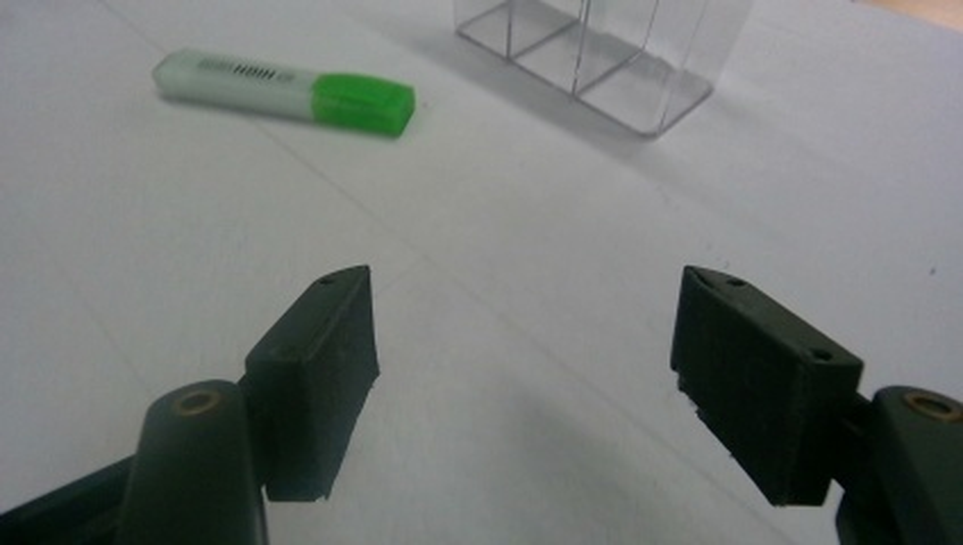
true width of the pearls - pearls not visible
